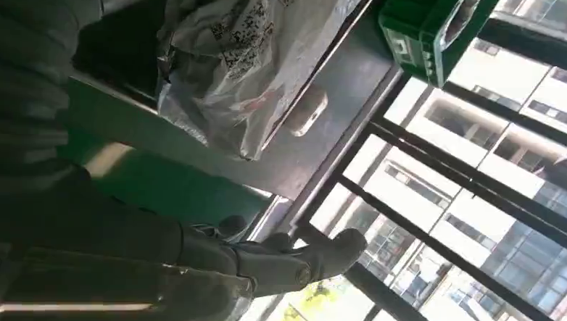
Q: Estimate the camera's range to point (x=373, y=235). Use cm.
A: ~259 centimeters
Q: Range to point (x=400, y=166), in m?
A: ~2.60 meters
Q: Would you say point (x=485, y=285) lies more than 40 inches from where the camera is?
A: Yes
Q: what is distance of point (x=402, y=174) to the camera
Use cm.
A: ~258 centimeters
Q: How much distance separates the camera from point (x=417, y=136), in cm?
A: ~256 centimeters
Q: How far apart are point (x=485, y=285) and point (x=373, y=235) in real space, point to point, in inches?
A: ~33 inches
